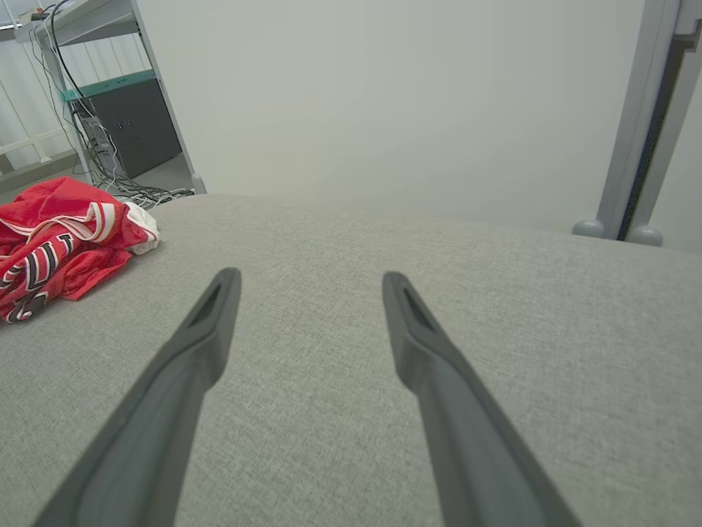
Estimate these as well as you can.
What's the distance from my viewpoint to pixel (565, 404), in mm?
183 millimeters
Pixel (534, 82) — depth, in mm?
510 millimeters
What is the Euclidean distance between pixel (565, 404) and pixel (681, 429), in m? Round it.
0.05 meters
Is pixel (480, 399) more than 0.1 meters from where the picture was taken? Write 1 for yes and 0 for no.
0
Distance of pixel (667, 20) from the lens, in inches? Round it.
16 inches
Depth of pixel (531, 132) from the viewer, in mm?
543 millimeters
